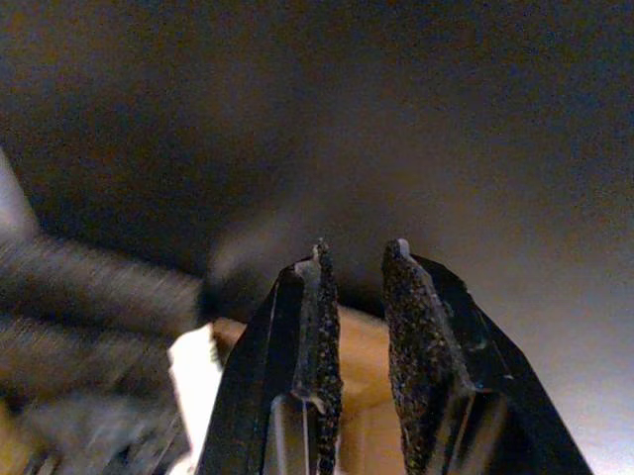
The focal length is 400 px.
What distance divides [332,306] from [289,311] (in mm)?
12

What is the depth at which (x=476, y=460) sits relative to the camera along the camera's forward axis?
63 mm

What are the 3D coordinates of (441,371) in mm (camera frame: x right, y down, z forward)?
(20, 22, 64)

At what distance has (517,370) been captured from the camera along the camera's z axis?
6.2 centimetres

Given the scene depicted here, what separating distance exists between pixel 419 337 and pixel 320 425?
0.02 m

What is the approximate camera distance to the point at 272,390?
62 mm

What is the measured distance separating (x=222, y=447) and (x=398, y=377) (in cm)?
4.1

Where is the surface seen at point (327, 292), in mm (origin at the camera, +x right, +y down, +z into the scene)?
(2, 12, 82)

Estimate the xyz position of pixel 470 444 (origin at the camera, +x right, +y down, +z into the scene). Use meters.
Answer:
(0.024, 0.034, 0.063)

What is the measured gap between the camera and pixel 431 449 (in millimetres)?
68

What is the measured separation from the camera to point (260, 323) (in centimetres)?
7.4

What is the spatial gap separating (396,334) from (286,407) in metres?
0.04

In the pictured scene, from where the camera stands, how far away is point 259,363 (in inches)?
2.62

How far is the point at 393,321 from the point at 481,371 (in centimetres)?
3.3

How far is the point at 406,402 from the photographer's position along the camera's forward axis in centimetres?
7.7

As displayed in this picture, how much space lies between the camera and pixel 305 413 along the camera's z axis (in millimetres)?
61

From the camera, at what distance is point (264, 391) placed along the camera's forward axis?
0.06 m
